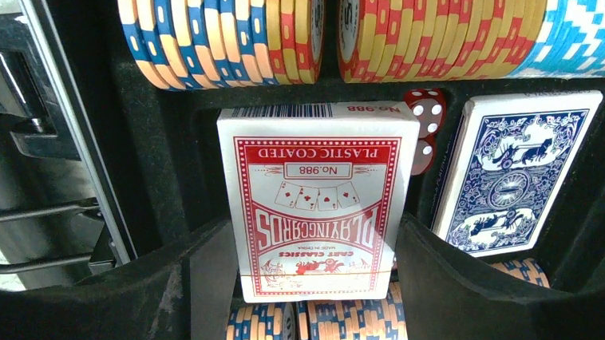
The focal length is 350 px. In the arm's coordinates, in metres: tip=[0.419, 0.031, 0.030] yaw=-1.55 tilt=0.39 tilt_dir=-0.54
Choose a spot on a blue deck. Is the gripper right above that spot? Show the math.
Blue deck: pixel (513, 173)
Spot straight below the gripper: (317, 219)
Error right in the picture ≈ 0.091 m
Error up in the picture ≈ 0.012 m
Picture right, in the arm's axes = (cos(yaw), sin(yaw)) = (cos(-1.55), sin(-1.55)) = (0.021, -1.000)
Picture up, in the arm's axes = (-sin(yaw), cos(yaw)) = (1.000, 0.021)
Move = error right · picture right + error up · picture up = 0.091 · (0.021, -1.000) + 0.012 · (1.000, 0.021) = (0.014, -0.091) m
Goal = tip + move = (0.419, 0.031) + (0.014, -0.091) = (0.433, -0.060) m
Distance to move = √(0.014² + (-0.091)²) = 0.092 m
Lined up (within 0.02 m)? 0.092 ≥ 0.02, so no
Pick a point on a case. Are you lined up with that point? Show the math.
Case: pixel (162, 145)
Spot straight below the gripper: (317, 219)
Error right in the picture ≈ -0.048 m
Error up in the picture ≈ 0.049 m
Picture right, in the arm's axes = (cos(yaw), sin(yaw)) = (cos(-1.55), sin(-1.55)) = (0.021, -1.000)
Picture up, in the arm's axes = (-sin(yaw), cos(yaw)) = (1.000, 0.021)
Move = error right · picture right + error up · picture up = -0.048 · (0.021, -1.000) + 0.049 · (1.000, 0.021) = (0.048, 0.049) m
Goal = tip + move = (0.419, 0.031) + (0.048, 0.049) = (0.467, 0.080) m
Distance to move = √(0.048² + 0.049²) = 0.069 m
Lined up (within 0.02 m)? 0.069 ≥ 0.02, so no
